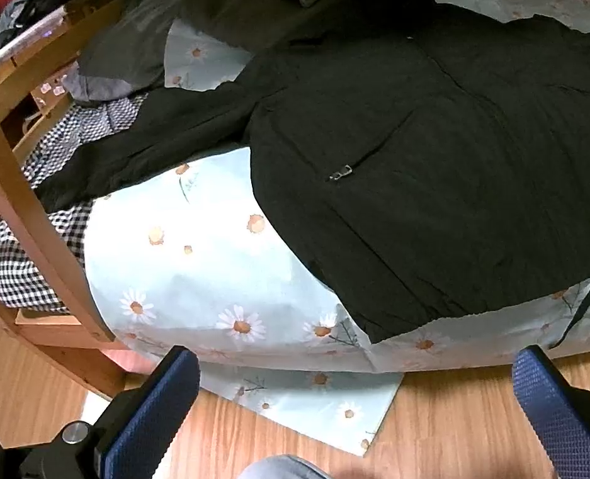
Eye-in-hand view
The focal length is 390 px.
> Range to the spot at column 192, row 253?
19 in
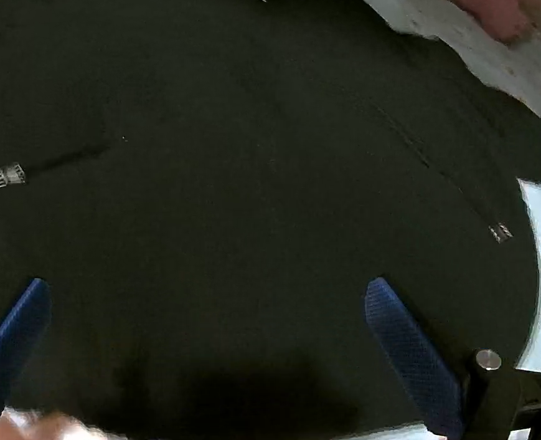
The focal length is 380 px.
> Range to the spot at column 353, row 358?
11 in
